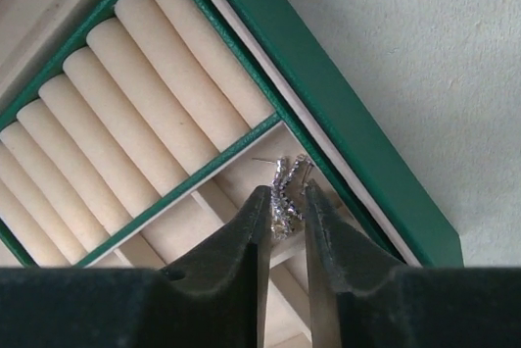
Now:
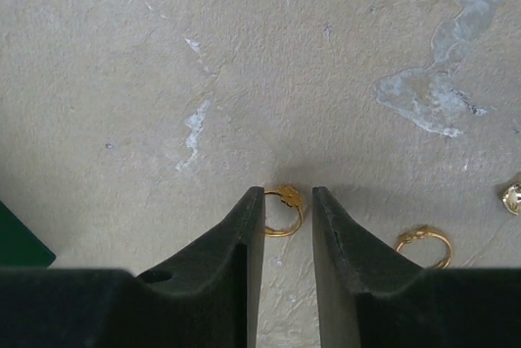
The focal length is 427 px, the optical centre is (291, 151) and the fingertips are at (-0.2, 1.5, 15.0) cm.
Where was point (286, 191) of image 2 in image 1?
out of view
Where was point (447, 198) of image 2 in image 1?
out of view
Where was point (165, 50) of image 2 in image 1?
out of view
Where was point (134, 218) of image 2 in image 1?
out of view
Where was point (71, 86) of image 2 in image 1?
out of view
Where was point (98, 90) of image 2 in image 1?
out of view
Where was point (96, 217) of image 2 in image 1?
[517, 197]
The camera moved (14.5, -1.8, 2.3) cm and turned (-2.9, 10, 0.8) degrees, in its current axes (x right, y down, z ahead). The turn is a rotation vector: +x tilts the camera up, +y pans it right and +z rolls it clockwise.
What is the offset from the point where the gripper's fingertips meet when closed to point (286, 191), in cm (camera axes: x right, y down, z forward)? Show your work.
Same point in image 1: out of view, so can't triangulate
Estimated depth ≈ 15.9 cm
Right of the camera = (x - centre x) · depth / focal length = (286 - 291) · 15.9 / 427 = -0.2 cm
Down from the camera = (y - centre y) · depth / focal length = (191 - 151) · 15.9 / 427 = 1.5 cm
From the fingertips = (right, down, depth) - fingertips = (-0.2, 1.5, 15.9) - (-0.2, 1.5, 15.0) = (0.0, 0.0, 0.9) cm
Between the fingers? maybe
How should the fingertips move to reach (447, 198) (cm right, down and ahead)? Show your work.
Same point in image 1: out of view, so can't triangulate
Estimated depth ≈ 15.5 cm
Right of the camera = (x - centre x) · depth / focal length = (447 - 291) · 15.5 / 427 = 5.7 cm
Down from the camera = (y - centre y) · depth / focal length = (198 - 151) · 15.5 / 427 = 1.7 cm
From the fingertips = (right, down, depth) - fingertips = (5.7, 1.7, 15.5) - (-0.2, 1.5, 15.0) = (5.9, 0.2, 0.5) cm
Between the fingers? no
